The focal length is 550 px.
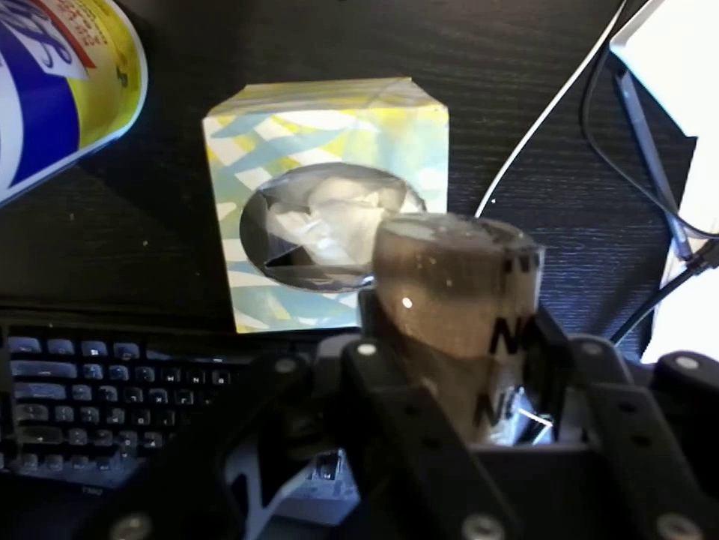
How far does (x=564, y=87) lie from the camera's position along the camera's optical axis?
14.71 inches

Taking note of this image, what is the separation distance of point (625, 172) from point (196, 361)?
0.341 meters

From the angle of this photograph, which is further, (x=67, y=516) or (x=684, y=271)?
(x=684, y=271)

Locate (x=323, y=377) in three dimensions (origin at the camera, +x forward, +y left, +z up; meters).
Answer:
(0.125, 0.008, -0.024)

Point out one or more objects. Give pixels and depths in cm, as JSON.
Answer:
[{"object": "tissue box", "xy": [317, 139], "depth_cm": 25.1}]

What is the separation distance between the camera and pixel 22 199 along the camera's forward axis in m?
0.386

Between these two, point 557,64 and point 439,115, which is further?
point 557,64

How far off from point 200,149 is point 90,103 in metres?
0.112

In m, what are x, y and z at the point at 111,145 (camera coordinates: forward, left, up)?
(0.374, 0.170, 0.085)

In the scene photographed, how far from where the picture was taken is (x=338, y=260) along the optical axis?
27.8 cm

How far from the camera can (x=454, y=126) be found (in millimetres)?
380

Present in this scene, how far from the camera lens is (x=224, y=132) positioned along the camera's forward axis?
0.249m

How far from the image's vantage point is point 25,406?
413mm

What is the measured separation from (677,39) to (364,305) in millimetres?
325

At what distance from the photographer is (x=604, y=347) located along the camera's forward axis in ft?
0.422

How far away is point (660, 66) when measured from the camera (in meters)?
0.364

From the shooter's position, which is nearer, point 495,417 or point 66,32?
point 495,417

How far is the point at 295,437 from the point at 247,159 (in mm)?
167
